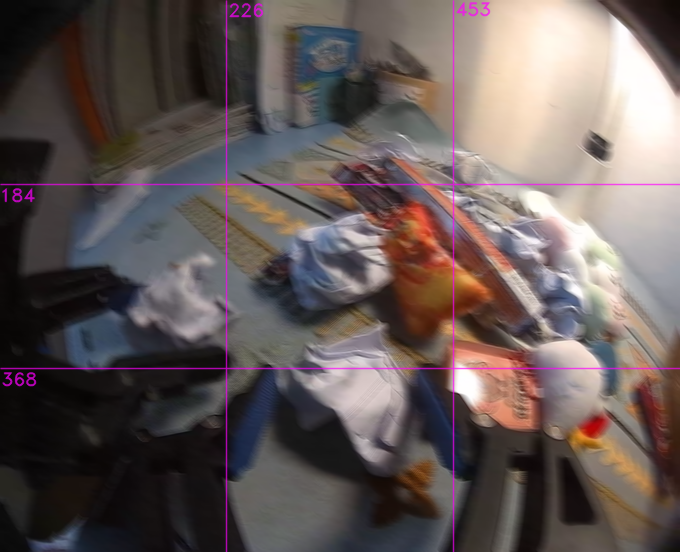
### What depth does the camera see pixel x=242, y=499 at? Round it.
about 9 cm

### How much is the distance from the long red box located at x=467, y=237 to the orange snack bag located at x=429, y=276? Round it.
about 4 cm

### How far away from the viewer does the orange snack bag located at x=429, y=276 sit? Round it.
about 13 cm

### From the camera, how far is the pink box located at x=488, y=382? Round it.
about 11 cm

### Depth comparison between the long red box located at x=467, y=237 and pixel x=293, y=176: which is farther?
pixel x=293, y=176

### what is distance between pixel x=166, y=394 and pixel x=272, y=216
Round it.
about 18 cm

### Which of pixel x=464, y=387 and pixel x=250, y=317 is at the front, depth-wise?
pixel x=464, y=387

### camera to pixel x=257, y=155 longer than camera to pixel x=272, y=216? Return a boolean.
true

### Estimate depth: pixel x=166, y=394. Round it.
about 8 cm

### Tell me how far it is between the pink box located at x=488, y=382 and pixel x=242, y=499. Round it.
about 13 cm

